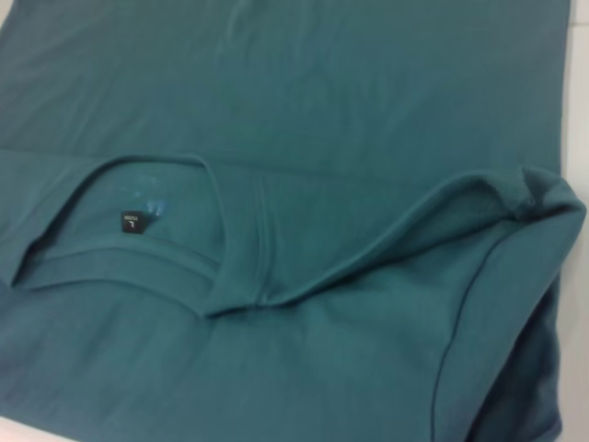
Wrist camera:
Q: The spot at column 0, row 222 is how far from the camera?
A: 41.8 centimeters
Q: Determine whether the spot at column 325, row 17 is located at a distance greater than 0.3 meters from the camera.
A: Yes
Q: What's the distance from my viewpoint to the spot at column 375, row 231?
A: 31.2 centimeters
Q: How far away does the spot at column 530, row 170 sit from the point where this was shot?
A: 29.3 centimeters
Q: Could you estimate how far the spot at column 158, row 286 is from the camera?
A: 34.0 centimeters
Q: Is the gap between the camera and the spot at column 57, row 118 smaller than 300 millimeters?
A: No
